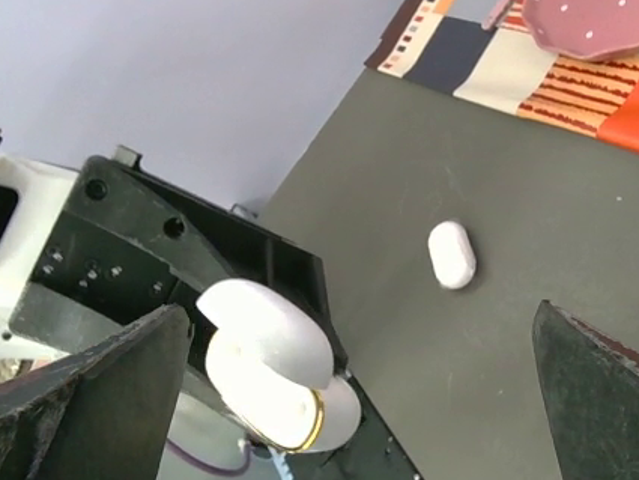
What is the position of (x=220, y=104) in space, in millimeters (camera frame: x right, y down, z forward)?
(-126, -174, 772)

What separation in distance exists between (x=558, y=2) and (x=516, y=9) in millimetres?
56

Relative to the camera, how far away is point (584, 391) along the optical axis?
0.111 metres

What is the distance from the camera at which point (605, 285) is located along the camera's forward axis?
1.447 ft

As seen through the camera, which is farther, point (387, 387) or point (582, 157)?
point (387, 387)

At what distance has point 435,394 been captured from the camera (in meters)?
0.518

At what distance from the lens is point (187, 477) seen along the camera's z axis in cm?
72.0

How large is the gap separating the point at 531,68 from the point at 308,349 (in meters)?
0.497

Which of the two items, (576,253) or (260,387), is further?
(576,253)

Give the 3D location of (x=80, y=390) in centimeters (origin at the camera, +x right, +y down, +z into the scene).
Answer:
(-3.8, 2.4, 9.7)

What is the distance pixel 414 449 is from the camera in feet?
1.688

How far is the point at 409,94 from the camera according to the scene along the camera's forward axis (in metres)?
0.684

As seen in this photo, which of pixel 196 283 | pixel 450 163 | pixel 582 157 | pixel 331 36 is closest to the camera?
pixel 196 283

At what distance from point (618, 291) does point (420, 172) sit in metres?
0.256

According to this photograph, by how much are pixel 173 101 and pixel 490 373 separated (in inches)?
19.79

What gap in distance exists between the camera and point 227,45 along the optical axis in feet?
2.412

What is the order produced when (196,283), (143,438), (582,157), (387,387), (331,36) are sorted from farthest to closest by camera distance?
(331,36) → (387,387) → (582,157) → (196,283) → (143,438)

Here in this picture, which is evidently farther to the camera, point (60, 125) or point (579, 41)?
point (60, 125)

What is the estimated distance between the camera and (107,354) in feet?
0.361

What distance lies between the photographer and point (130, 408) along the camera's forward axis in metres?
0.116

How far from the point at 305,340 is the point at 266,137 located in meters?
0.685

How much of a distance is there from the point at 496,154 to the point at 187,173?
1.388ft

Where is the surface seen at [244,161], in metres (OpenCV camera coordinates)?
(-0.103, -0.108, 0.830)
